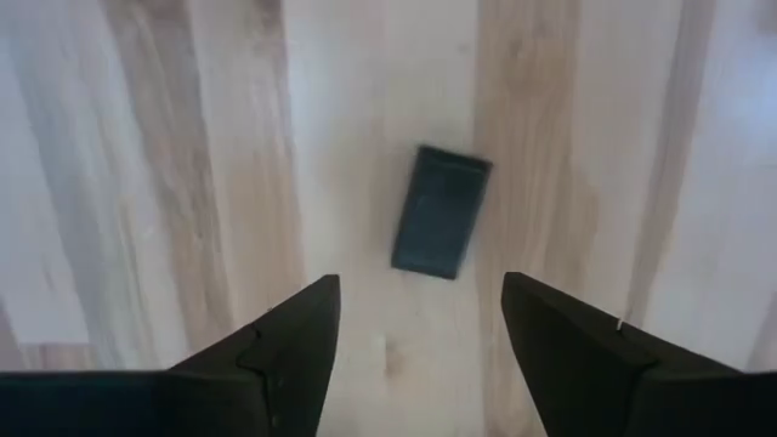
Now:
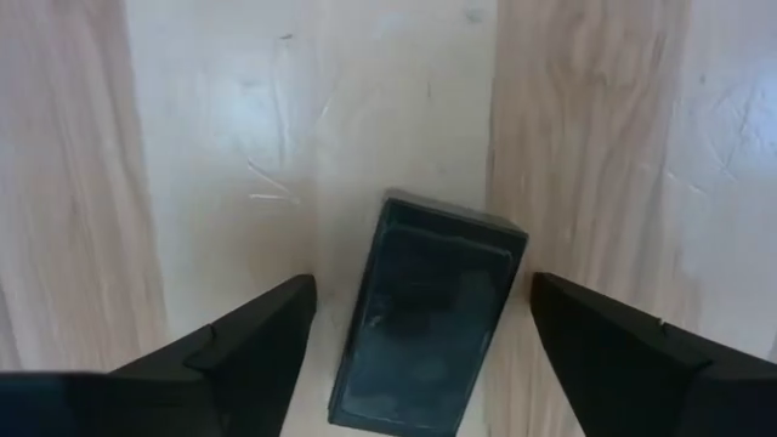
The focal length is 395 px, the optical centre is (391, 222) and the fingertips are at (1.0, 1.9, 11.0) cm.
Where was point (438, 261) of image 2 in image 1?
[447, 175]
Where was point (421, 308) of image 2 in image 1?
[439, 201]
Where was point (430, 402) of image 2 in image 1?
[443, 253]
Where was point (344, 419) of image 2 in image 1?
[399, 265]
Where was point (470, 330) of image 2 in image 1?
[463, 212]
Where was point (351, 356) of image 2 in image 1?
[403, 229]
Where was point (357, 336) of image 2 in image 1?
[406, 218]
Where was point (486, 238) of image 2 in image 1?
[470, 164]
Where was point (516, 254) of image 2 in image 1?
[486, 171]
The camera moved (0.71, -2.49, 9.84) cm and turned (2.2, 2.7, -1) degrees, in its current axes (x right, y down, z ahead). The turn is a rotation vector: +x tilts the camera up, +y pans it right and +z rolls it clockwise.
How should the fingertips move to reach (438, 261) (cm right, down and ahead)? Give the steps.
In image 1: (447, 175)
Lens distortion: small
With the camera's turn undone = (447, 175) rotated by (-2.2, -2.7, 1) degrees = (429, 191)
Parallax in y = 191 - 261 = -70 px
Pixels from centre = 191 - 222 = -31 px
Depth = (focal length * move down - pixels from centre * move ahead) / parallax = (395 * (-2.49) - (-31) * 9.84) / (-70) = (-983.55 - (-305.04)) / (-70) = -678.51 / (-70) = 9.7 cm
Right of the camera = (x - centre x) * depth / focal length = (438 - 391) * 9.7 / 395 = 1.2 cm
Down from the camera = (y - centre y) * depth / focal length = (261 - 222) * 9.7 / 395 = 1.0 cm
From the fingertips = (right, down, depth) - fingertips = (1.2, 1.0, 9.7) - (1.0, 1.9, 11.0) = (0.2, -0.9, -1.3) cm
Between the fingers? maybe
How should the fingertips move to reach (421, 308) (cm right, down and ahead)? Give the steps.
In image 1: (439, 201)
Lens distortion: small
With the camera's turn undone = (439, 201) rotated by (-2.2, -2.7, 1) degrees = (420, 217)
Parallax in y = 217 - 308 = -91 px
Pixels from centre = 217 - 222 = -5 px
Depth = (focal length * move down - pixels from centre * move ahead) / parallax = (395 * (-2.49) - (-5) * 9.84) / (-91) = (-983.55 - (-49.2)) / (-91) = -934.35 / (-91) = 10.3 cm
Right of the camera = (x - centre x) * depth / focal length = (421 - 391) * 10.3 / 395 = 0.8 cm
Down from the camera = (y - centre y) * depth / focal length = (308 - 222) * 10.3 / 395 = 2.2 cm
From the fingertips = (right, down, depth) - fingertips = (0.8, 2.2, 10.3) - (1.0, 1.9, 11.0) = (-0.2, 0.3, -0.7) cm
Between the fingers? yes
